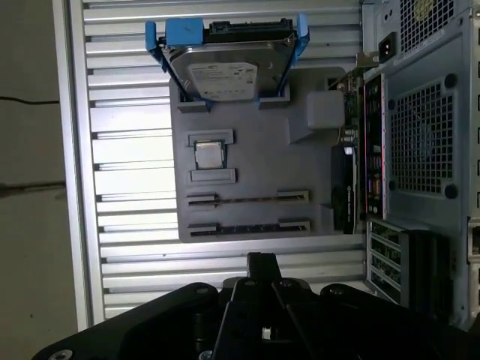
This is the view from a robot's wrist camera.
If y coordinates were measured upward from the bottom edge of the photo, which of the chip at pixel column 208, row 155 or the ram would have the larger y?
the chip
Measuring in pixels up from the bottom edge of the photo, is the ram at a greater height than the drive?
no
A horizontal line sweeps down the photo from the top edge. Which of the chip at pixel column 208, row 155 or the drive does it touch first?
the drive
